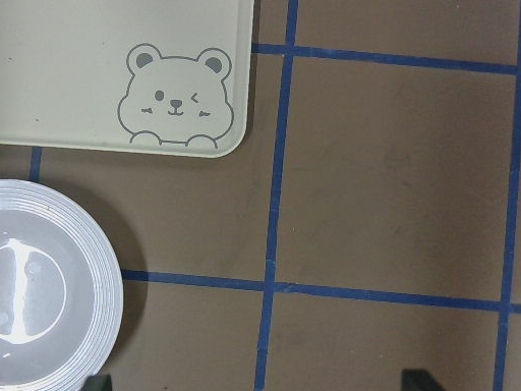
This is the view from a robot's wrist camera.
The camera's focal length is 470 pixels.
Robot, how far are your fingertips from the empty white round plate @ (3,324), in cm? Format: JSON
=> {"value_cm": 38.9}
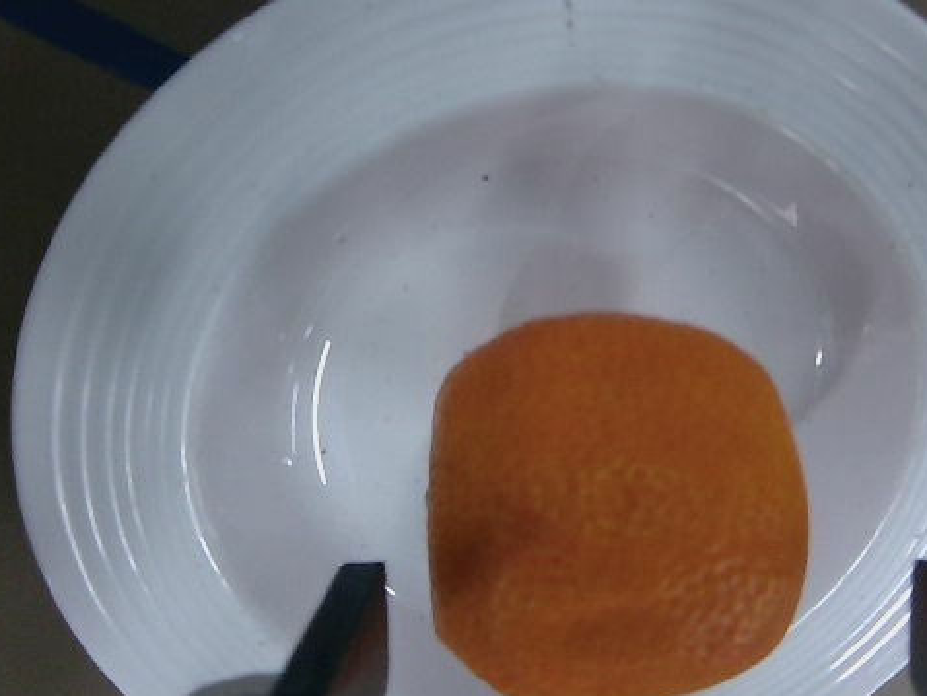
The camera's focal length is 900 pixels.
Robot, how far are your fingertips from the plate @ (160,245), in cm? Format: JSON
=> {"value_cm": 10.9}
